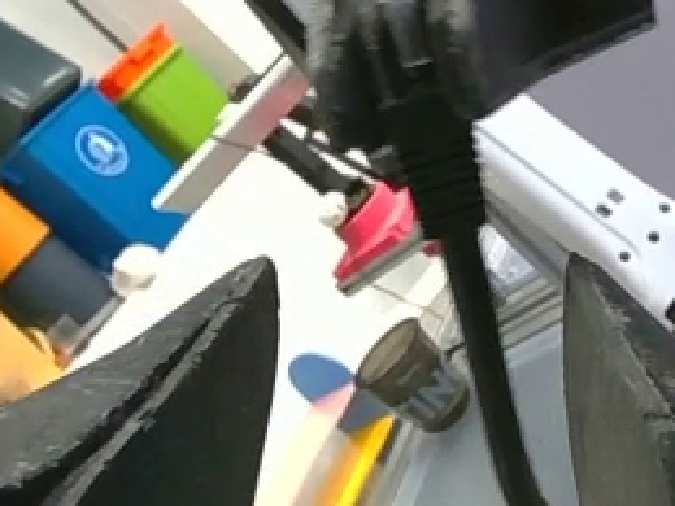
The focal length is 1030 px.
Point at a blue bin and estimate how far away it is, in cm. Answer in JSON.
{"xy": [84, 169], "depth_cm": 257.8}
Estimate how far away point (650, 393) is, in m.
0.093
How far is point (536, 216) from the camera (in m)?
0.553
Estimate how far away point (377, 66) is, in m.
0.147
